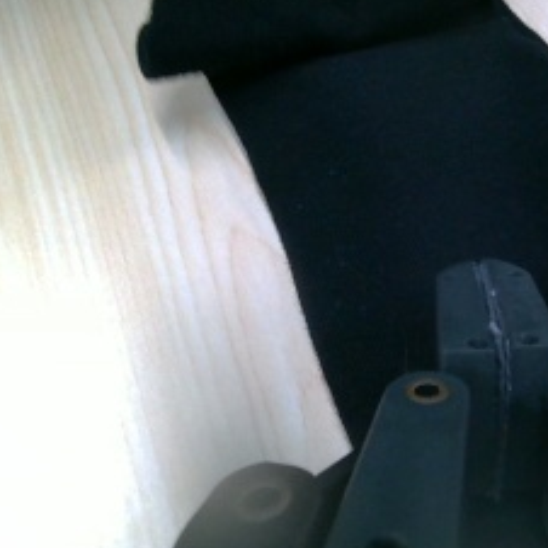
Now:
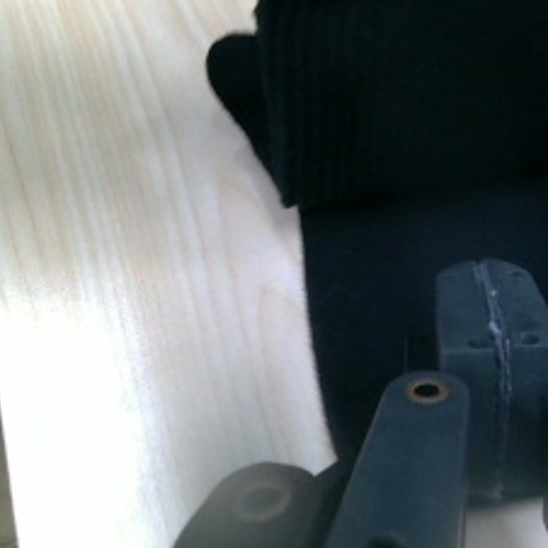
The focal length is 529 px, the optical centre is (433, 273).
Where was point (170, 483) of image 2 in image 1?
[140, 433]
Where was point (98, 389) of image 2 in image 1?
[61, 340]
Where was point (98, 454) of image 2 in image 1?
[62, 407]
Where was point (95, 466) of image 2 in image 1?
[60, 419]
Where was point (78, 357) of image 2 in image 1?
[40, 308]
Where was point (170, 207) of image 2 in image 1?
[134, 150]
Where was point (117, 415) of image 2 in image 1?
[82, 366]
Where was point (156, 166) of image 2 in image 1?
[117, 109]
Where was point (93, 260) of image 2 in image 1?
[53, 208]
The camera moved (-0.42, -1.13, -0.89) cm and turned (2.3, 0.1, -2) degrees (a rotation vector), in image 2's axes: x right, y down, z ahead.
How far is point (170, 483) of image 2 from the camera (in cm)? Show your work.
Match in image 1: (140, 433)
Lens distortion: small
Without the rotation = (140, 433) rotated by (-2.3, -0.1, 2) degrees = (129, 446)
Parallax in x = 129 - 170 = -41 px
Pixels from centre = 129 - 433 = -304 px
Depth = (focal length × move right - pixels from centre × move ahead) / parallax = (529 × (-0.42) - (-304) × (-0.89)) / (-41) = (-222.18 - 270.56) / (-41) = -492.74 / (-41) = 12.0 cm
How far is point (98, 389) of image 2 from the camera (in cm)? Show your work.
Match in image 1: (61, 340)
Lens distortion: small
Without the rotation = (61, 340) rotated by (-2.3, -0.1, 2) degrees = (55, 349)
Parallax in x = 55 - 98 = -43 px
Pixels from centre = 55 - 433 = -378 px
Depth = (focal length × move right - pixels from centre × move ahead) / parallax = (529 × (-0.42) - (-378) × (-0.89)) / (-43) = (-222.18 - 336.42) / (-43) = -558.6 / (-43) = 13.0 cm
